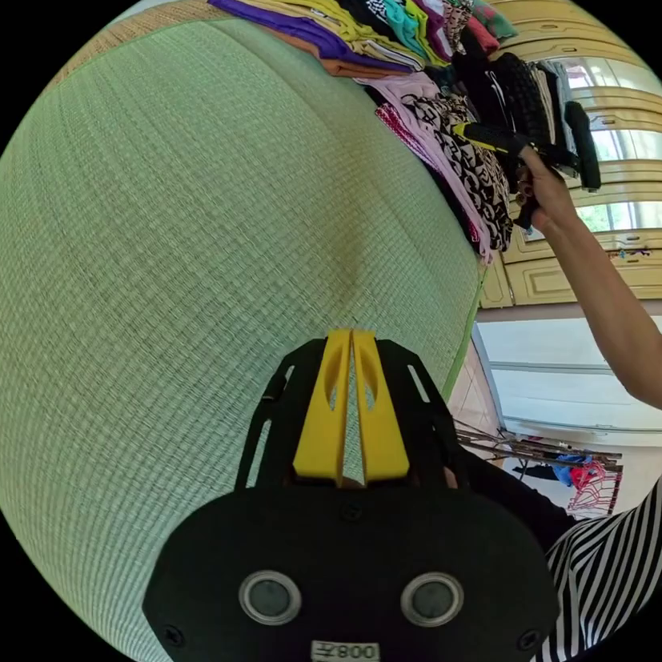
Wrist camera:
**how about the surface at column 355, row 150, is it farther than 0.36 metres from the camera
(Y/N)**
N

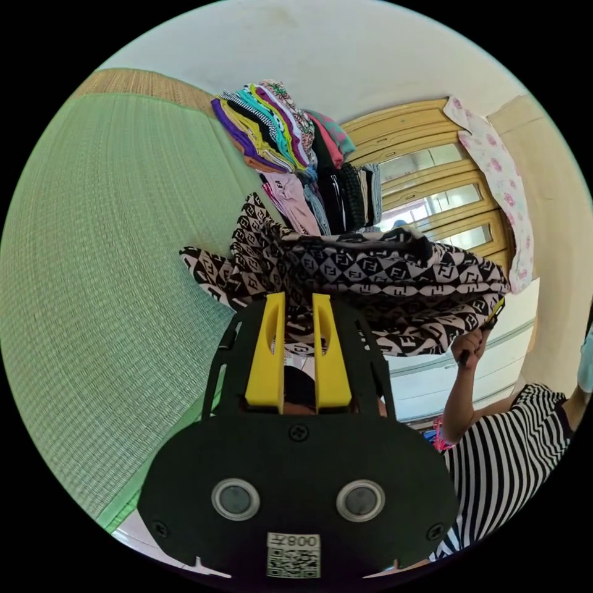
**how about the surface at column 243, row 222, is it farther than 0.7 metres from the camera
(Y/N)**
N

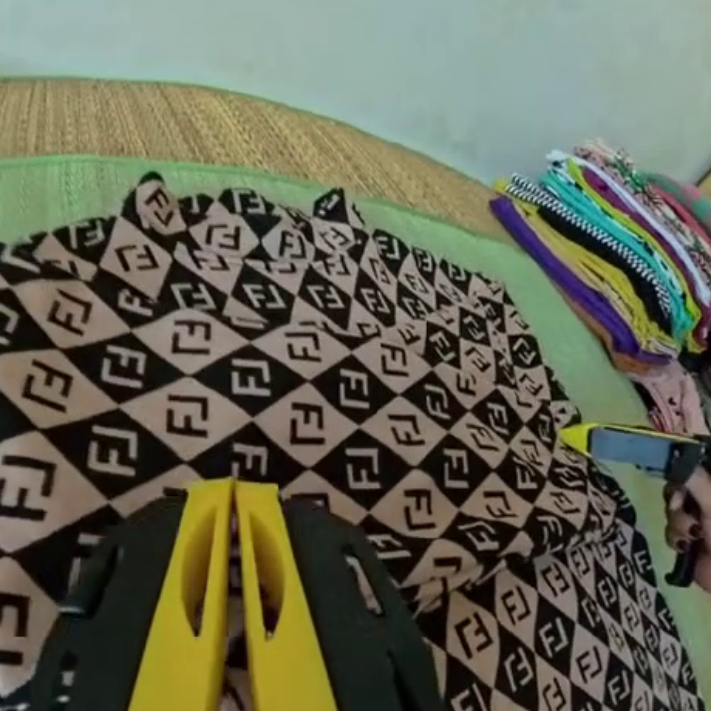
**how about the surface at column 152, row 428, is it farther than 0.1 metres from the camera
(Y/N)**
Y

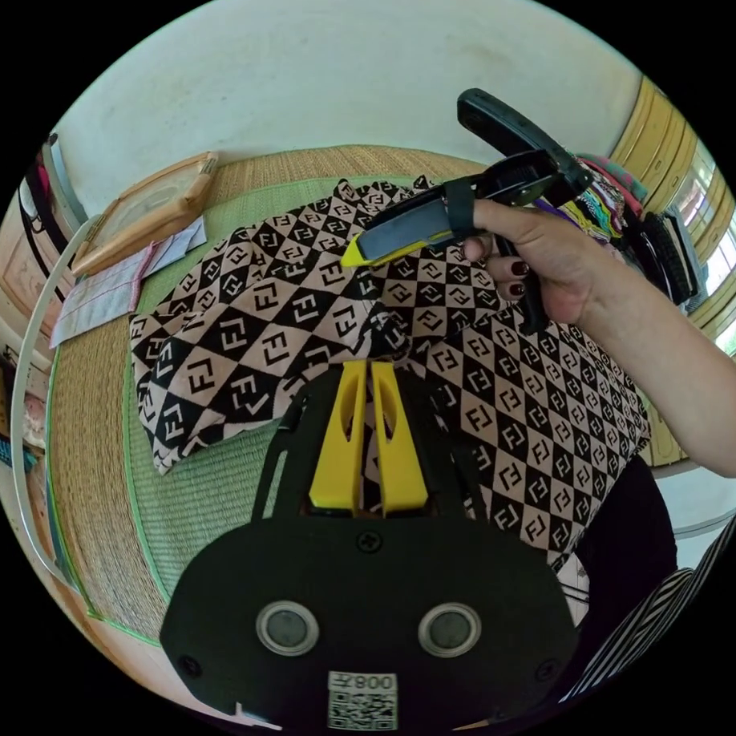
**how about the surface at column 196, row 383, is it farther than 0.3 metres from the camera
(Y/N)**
N

